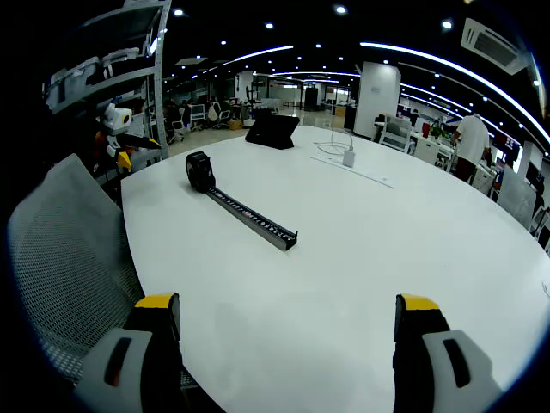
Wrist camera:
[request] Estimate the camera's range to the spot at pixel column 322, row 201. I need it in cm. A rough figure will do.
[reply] Depth: 39 centimetres.
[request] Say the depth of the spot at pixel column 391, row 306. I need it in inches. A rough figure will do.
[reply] About 7 inches from the camera.
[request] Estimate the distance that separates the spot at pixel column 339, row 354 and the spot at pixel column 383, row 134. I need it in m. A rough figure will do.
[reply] Roughly 3.13 metres in a straight line.
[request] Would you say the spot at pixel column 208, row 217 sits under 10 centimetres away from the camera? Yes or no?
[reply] no
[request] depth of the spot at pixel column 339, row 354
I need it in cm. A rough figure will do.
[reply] Roughly 14 centimetres from the viewpoint.
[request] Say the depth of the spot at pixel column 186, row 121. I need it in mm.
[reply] It's about 4134 millimetres away.
